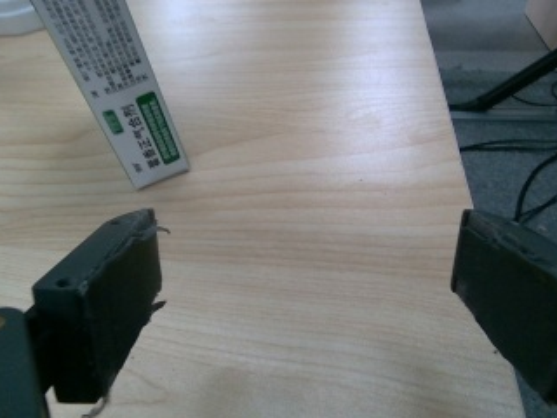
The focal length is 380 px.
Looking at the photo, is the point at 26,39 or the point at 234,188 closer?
the point at 234,188

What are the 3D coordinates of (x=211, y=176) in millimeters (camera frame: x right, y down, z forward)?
(-32, -15, 180)

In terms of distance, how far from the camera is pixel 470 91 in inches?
49.77

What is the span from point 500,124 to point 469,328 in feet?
4.20

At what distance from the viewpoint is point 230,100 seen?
22.7cm

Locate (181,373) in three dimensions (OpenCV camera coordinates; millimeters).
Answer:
(-30, 51, 118)

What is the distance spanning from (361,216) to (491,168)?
1.07 meters

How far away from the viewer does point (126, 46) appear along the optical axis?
0.14 meters

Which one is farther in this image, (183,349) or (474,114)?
(474,114)

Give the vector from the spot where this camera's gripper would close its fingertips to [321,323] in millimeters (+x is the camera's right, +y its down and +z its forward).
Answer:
(6, 31, 13)

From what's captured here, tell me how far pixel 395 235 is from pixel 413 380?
0.179 ft

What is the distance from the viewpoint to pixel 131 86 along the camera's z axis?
0.15m

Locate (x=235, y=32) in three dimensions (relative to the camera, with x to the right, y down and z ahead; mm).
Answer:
(-34, -140, 298)

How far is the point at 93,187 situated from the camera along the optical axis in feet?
0.60

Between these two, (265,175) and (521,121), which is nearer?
(265,175)

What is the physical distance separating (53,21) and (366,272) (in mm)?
136

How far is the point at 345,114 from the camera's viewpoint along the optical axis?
207 millimetres

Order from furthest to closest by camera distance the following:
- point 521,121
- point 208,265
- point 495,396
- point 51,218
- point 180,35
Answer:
point 521,121 → point 180,35 → point 51,218 → point 208,265 → point 495,396

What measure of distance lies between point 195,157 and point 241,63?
101 millimetres

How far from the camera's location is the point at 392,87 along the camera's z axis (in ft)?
0.73

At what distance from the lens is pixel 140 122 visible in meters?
0.16

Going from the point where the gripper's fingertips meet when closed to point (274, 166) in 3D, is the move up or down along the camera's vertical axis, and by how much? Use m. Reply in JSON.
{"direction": "up", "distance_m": 0.027}

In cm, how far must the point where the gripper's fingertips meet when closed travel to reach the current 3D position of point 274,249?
3.8

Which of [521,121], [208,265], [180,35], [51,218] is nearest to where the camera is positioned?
[208,265]

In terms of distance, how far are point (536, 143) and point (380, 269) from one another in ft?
4.06

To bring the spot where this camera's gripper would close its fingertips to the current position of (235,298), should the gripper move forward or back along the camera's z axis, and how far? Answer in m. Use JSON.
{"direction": "forward", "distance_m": 0.022}

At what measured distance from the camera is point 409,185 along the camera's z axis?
16.6cm
